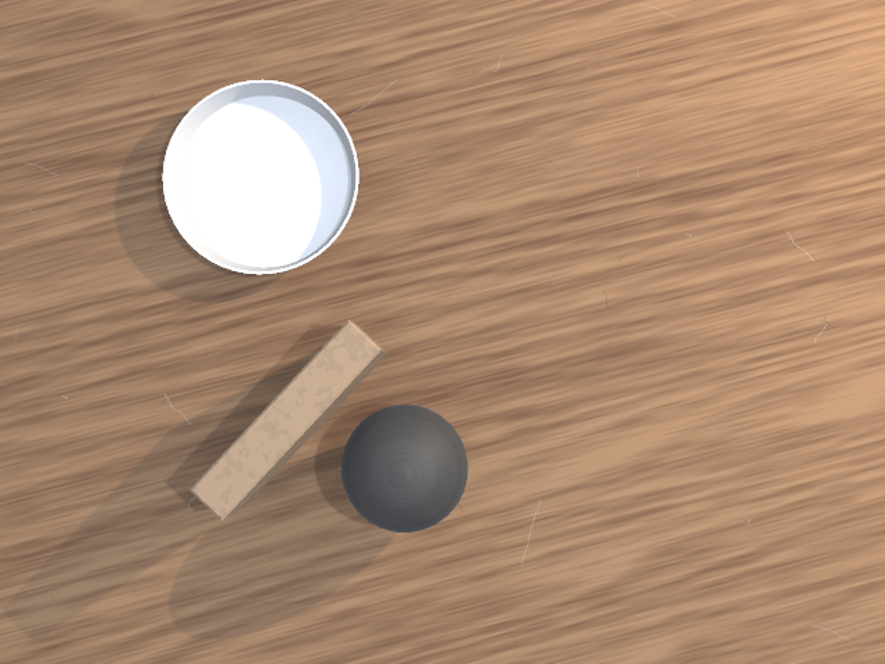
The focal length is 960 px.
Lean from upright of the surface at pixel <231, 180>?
about 90°

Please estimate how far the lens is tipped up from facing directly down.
about 3°

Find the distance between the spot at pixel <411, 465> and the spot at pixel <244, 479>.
about 0.054 m

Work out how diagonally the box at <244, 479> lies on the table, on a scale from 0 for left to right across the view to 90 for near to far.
about 47°

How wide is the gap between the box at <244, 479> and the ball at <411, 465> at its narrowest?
about 0.011 m

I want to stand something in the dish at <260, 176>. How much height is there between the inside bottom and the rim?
about 0.008 m

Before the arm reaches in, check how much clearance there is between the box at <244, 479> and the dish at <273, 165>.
about 0.028 m

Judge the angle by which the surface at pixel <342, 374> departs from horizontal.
about 1°

